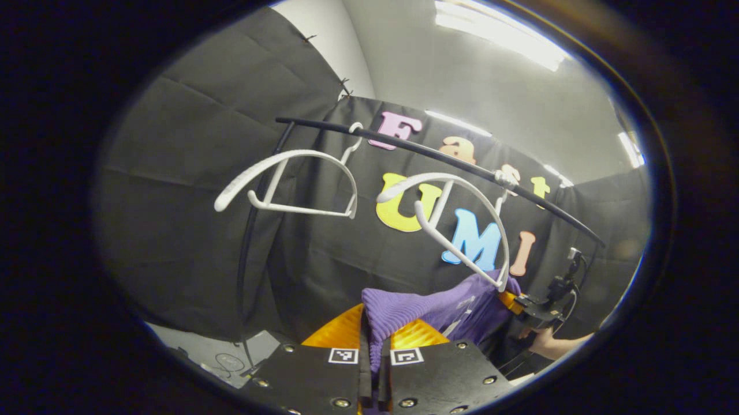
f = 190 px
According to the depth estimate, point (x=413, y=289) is 798 mm from the camera.
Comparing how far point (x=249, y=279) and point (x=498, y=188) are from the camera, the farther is point (x=498, y=188).
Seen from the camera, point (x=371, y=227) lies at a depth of 912 mm.
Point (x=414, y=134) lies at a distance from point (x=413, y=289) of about 1038 mm.
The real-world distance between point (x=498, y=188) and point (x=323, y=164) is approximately 1097 mm.
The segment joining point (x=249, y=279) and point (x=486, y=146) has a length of 1781 mm.
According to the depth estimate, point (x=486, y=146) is 1038 mm from the camera.
